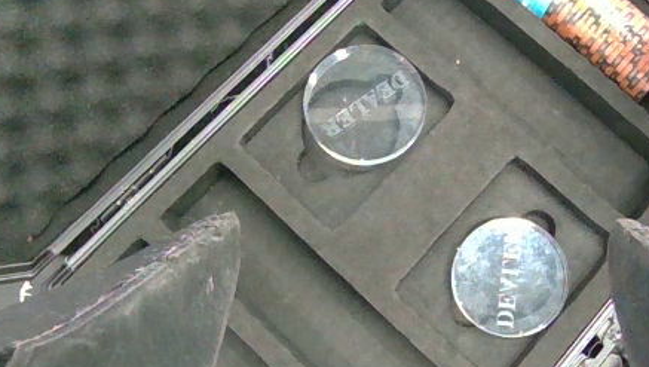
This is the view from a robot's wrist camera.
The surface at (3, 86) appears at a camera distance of three hundred nine millimetres.
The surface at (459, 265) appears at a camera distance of three hundred eight millimetres.
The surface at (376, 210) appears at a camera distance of three hundred fourteen millimetres.
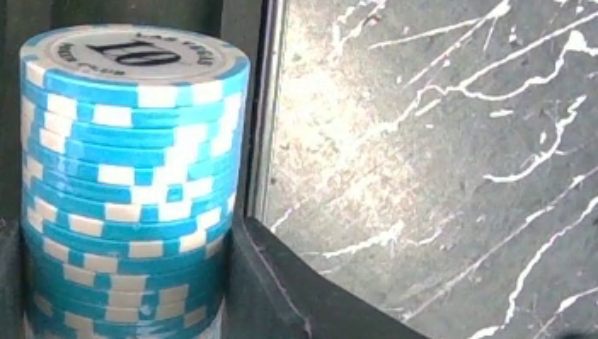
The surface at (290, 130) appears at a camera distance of two hundred forty millimetres.
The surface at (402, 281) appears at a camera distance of two hundred sixty-one millimetres.
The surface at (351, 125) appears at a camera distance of two hundred forty-five millimetres.
